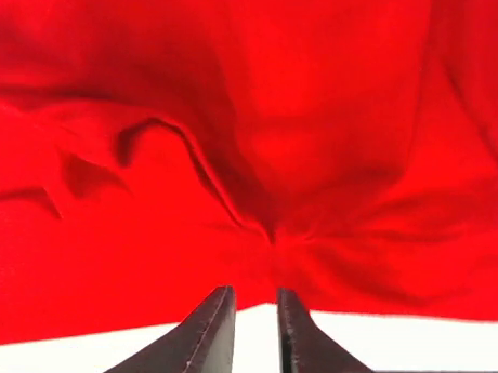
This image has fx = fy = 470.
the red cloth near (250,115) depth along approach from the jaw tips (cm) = 8
